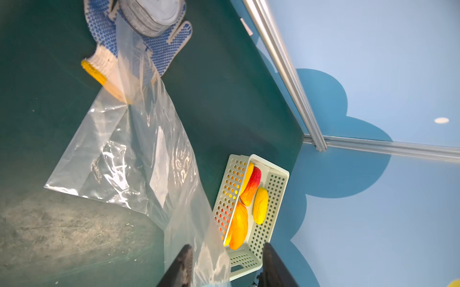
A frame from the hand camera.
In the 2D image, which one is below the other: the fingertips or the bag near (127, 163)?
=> the fingertips
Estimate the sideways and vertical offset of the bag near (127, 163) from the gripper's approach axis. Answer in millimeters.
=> 181 millimeters to the left, 57 millimeters down
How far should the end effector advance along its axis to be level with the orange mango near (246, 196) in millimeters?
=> roughly 320 millimeters
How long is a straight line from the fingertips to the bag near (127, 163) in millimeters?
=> roughly 270 millimeters
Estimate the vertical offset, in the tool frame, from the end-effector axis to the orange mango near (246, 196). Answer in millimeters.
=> 237 millimeters down
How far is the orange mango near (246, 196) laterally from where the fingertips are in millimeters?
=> 61 millimeters to the right
